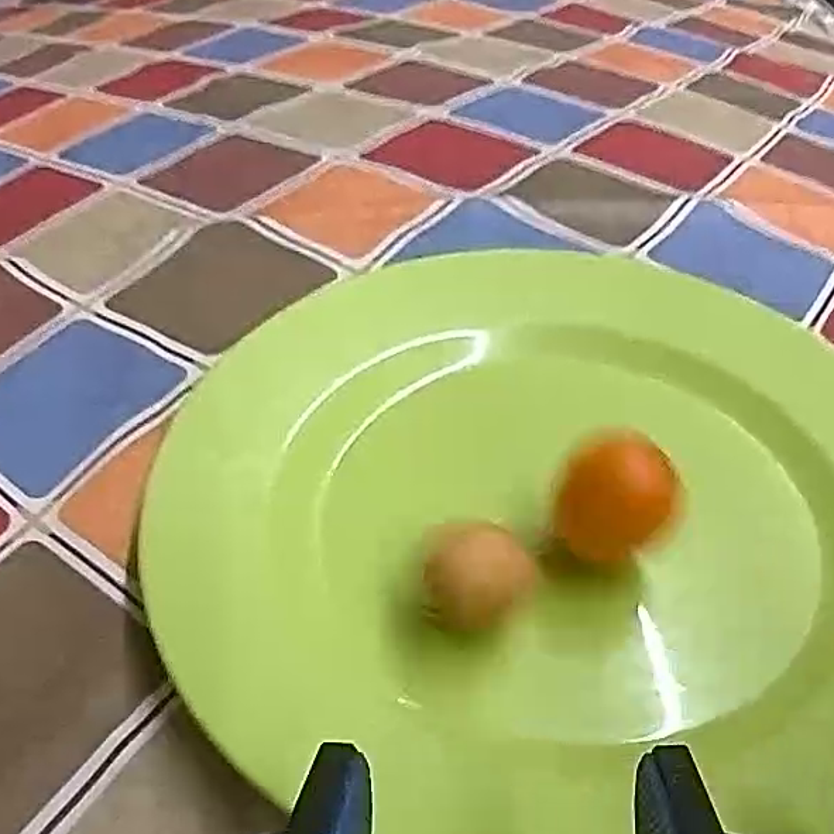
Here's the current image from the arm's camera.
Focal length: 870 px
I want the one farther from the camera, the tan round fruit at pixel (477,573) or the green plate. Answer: The green plate
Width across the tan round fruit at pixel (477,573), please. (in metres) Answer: Roughly 0.026 m
